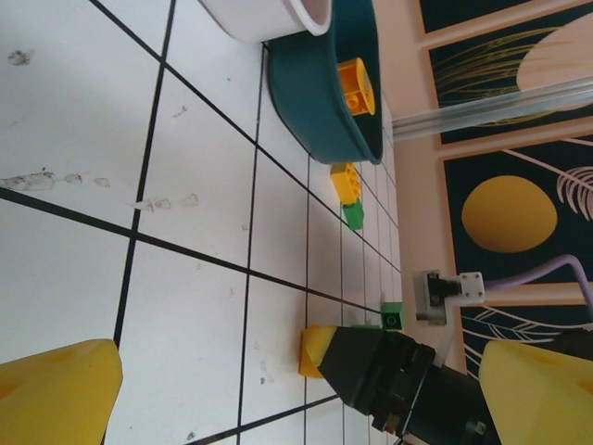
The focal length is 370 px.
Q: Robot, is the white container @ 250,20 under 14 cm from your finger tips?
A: no
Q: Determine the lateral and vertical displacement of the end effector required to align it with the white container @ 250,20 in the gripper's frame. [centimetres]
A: The alignment correction needed for the white container @ 250,20 in the gripper's own frame is 3.2 cm to the left and 8.6 cm up.
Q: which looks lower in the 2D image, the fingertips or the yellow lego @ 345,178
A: In the 2D image, the fingertips appear lower than the yellow lego @ 345,178.
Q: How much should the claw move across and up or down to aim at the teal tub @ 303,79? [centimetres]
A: Just 0.4 cm to the right and 4.6 cm up.
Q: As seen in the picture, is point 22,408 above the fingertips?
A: No.
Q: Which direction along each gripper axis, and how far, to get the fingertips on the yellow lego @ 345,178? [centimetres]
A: The hand-frame displacement from the fingertips to the yellow lego @ 345,178 is 5.7 cm to the right, 7.4 cm down and 35.0 cm forward.
